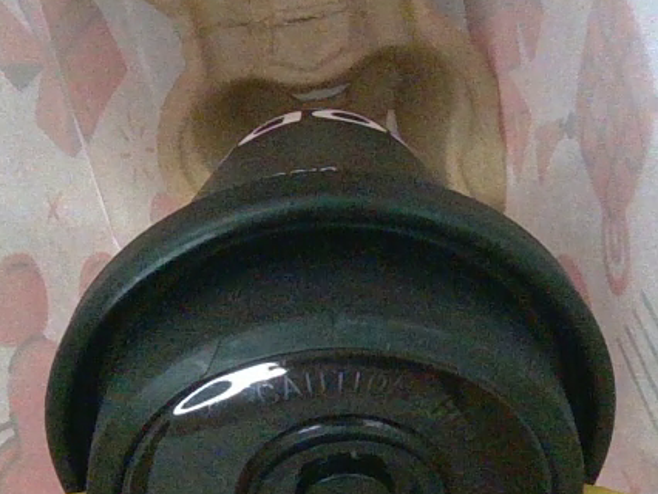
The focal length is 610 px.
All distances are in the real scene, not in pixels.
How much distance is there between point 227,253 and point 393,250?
0.022 m

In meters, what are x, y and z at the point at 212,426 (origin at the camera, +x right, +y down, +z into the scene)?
(-0.014, 0.022, 0.072)

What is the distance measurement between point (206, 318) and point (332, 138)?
57 millimetres

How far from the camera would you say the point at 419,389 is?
70 millimetres

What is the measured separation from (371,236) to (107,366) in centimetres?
4.2

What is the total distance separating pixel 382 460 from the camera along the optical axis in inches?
2.87

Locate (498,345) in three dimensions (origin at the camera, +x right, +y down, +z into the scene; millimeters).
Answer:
(20, 12, 72)

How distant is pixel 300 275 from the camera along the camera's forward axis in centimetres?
7.7

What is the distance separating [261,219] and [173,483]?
36mm

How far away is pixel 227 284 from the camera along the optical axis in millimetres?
79

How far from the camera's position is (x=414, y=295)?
0.074m

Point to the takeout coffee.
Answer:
(325, 386)

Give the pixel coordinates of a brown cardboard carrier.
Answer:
(298, 17)

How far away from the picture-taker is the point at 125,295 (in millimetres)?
81

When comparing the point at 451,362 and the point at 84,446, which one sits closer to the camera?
the point at 451,362

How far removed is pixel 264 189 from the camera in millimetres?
82

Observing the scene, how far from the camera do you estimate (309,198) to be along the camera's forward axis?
7.9 cm
